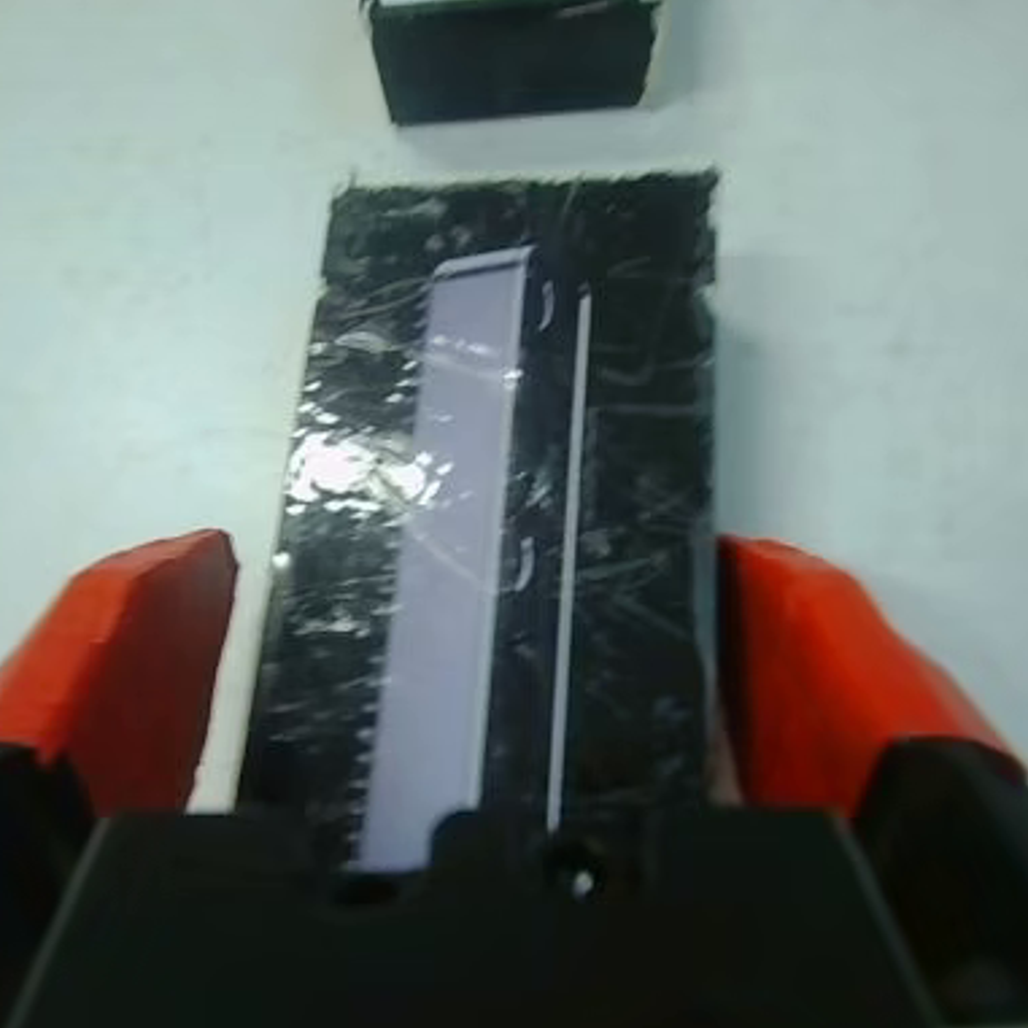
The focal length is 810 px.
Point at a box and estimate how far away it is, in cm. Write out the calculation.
Location: (481, 36)
Edges: (373, 39), (657, 39)
Size in the image = 657 - 373 = 284 px
Real size ≈ 4.7 cm
Distance = focal length × real size / size in the image = 810 × 4.7 / 284 = 13.4 cm
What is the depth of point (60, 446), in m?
0.151
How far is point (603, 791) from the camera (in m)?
0.090
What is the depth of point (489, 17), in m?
0.131
